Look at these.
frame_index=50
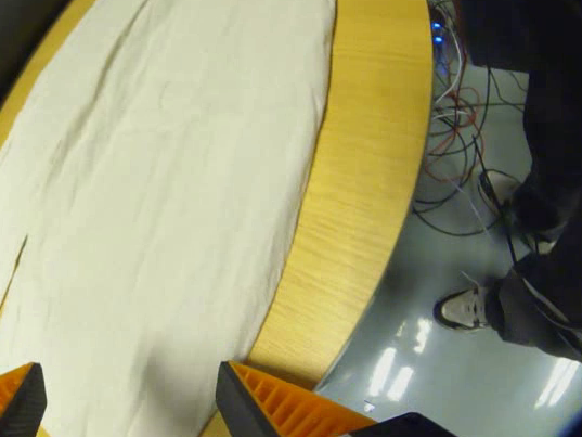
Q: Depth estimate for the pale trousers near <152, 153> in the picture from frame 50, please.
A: 8.3 in.
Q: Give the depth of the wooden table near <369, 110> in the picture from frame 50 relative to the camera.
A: Depth: 6.4 in.
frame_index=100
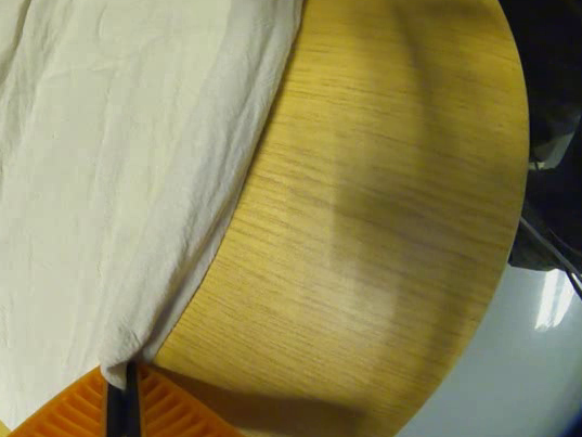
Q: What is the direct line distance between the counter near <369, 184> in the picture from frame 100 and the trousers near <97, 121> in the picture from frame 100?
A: Roughly 4.6 in in a straight line.
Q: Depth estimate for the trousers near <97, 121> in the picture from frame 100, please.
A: Estimated at 5.2 in.
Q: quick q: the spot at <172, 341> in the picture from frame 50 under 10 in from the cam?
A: Yes
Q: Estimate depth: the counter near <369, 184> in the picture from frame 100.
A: The counter near <369, 184> in the picture from frame 100 sits about 4.0 in away.
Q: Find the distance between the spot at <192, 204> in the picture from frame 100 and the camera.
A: Close to 4.4 in.
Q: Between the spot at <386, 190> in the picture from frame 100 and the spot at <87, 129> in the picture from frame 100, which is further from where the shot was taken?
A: I think the spot at <87, 129> in the picture from frame 100.
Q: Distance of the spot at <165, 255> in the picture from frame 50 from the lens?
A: Roughly 7.1 in from the viewpoint.
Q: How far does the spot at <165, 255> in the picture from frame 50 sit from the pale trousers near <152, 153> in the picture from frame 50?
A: Looks like 3.2 in.
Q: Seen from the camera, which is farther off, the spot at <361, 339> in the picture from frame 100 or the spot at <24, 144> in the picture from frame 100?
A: The spot at <24, 144> in the picture from frame 100 lies farther out.
